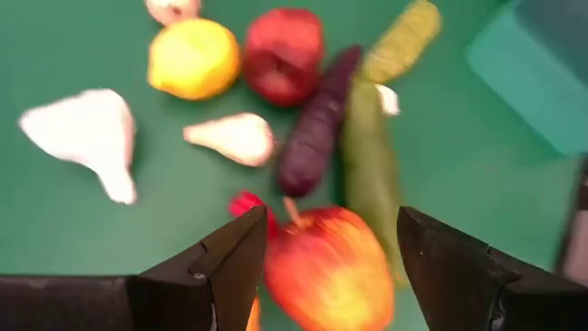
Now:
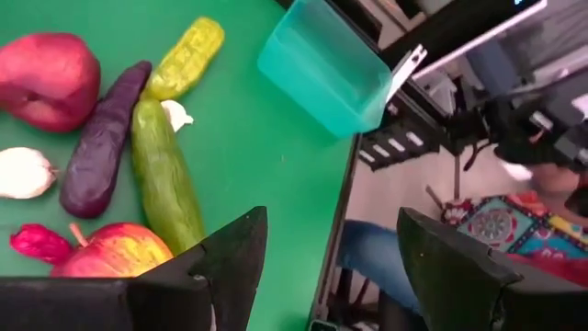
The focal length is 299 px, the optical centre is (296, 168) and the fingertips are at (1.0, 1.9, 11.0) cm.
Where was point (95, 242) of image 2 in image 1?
[317, 222]
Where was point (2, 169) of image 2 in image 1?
[238, 132]
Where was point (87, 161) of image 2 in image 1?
[308, 136]
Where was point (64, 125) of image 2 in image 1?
[292, 97]
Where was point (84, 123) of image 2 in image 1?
[306, 99]
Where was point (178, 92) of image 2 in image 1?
[392, 76]
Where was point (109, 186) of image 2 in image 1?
[323, 166]
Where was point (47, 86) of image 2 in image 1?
[292, 54]
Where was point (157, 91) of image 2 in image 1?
[373, 73]
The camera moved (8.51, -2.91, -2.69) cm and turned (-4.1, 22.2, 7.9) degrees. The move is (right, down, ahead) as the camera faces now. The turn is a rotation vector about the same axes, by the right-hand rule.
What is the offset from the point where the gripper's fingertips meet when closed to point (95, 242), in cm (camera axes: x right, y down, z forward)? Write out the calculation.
In image 1: (317, 222)
Lens distortion: small
Without the rotation = (317, 222) rotated by (4.1, -22.2, -7.9) degrees = (205, 207)
Parallax in x = 205 - 95 = 110 px
Pixels from centre = 205 - 296 = -91 px
Depth = (focal length * move right - pixels from centre * move ahead) / parallax = (299 * 8.51 - (-91) * (-2.69)) / 110 = (2544.49 - 244.79) / 110 = 2299.7 / 110 = 20.9 cm
Right of the camera ~ -14.3 cm
Down from the camera ~ 5.3 cm
Offset = (right, down, depth) - fingertips = (-14.3, 5.3, 20.9) - (1.0, 1.9, 11.0) = (-15.3, 3.4, 9.9) cm
If I closed now, would that point be between the fingertips? no
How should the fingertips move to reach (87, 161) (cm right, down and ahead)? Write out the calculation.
In image 1: (308, 136)
Lens distortion: small
Without the rotation = (308, 136) rotated by (4.1, -22.2, -7.9) degrees = (181, 118)
Parallax in x = 181 - 87 = 94 px
Pixels from centre = 181 - 296 = -115 px
Depth = (focal length * move right - pixels from centre * move ahead) / parallax = (299 * 8.51 - (-115) * (-2.69)) / 94 = (2544.49 - 309.35) / 94 = 2235.14 / 94 = 23.8 cm
Right of the camera ~ -16.9 cm
Down from the camera ~ -0.6 cm
Offset = (right, down, depth) - fingertips = (-16.9, -0.6, 23.8) - (1.0, 1.9, 11.0) = (-17.9, -2.5, 12.8) cm
If I closed now, would that point be between the fingertips? no
